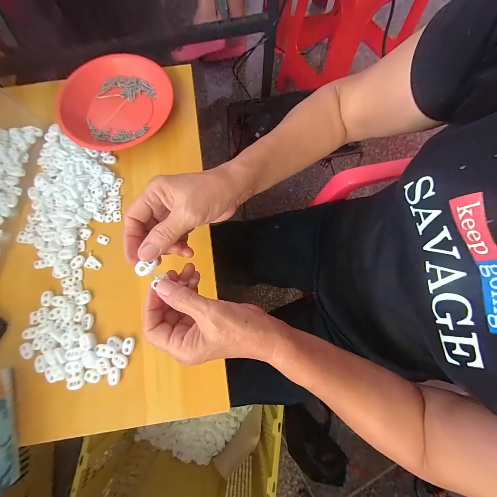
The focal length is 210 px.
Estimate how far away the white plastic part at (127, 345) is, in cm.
30.1
